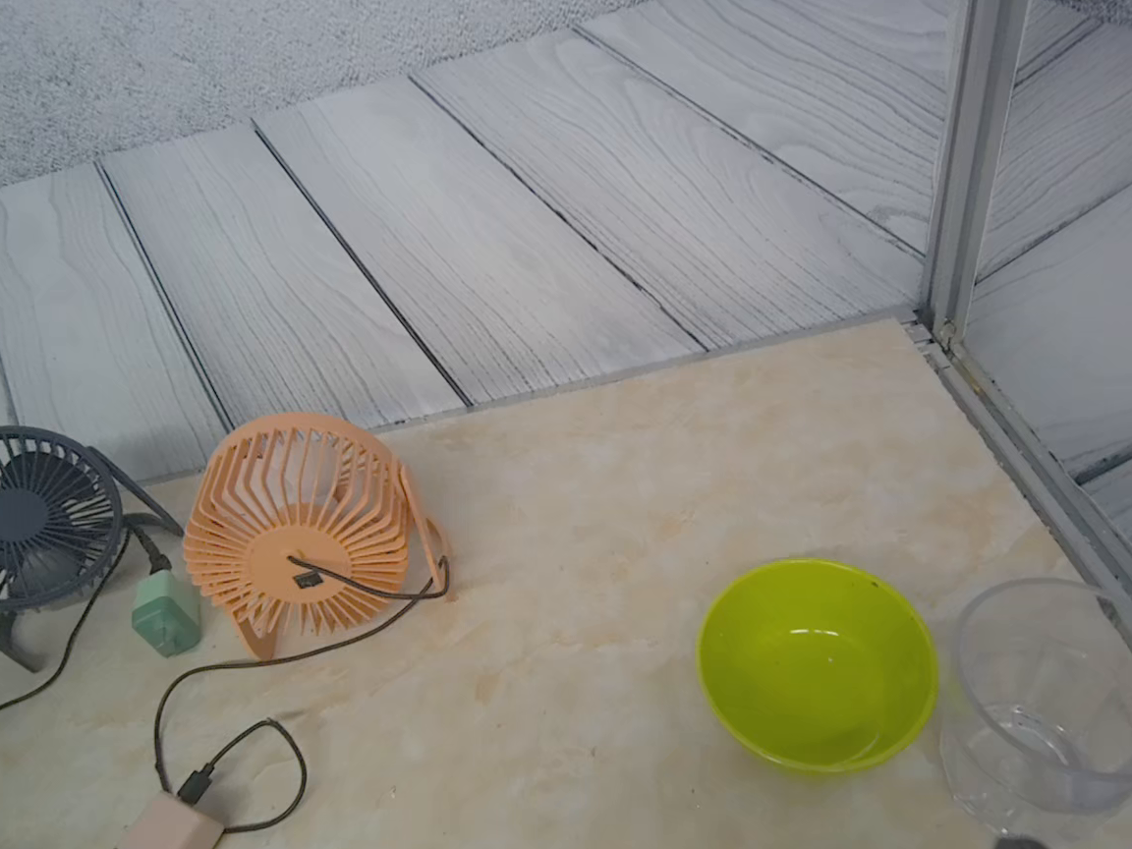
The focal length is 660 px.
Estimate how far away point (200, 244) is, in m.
0.516
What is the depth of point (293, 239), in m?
0.518
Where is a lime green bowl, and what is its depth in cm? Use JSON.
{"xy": [820, 673], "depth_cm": 35.4}
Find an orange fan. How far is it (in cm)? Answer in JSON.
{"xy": [309, 493], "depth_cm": 37.9}
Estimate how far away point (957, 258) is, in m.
0.530
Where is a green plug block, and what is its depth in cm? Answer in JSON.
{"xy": [164, 620], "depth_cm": 45.2}
